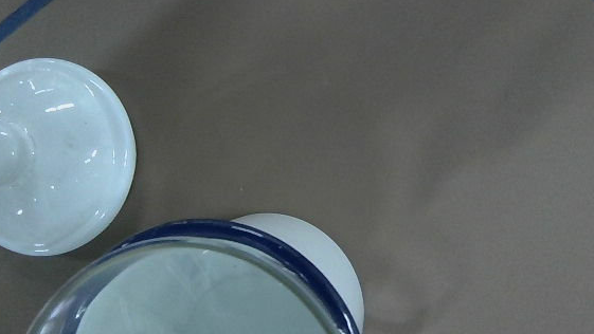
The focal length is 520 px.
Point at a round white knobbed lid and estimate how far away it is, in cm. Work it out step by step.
Position in the image: (51, 159)
Opposite edges: (56, 59), (56, 255)
Size in pixels = 255 - 59 = 196 px
Physical size ≈ 9.9 cm
Depth = focal length × physical size / size in pixels = 520 × 9.9 / 196 = 26.3 cm
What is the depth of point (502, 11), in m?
0.252
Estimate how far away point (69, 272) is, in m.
0.273
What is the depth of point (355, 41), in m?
0.260
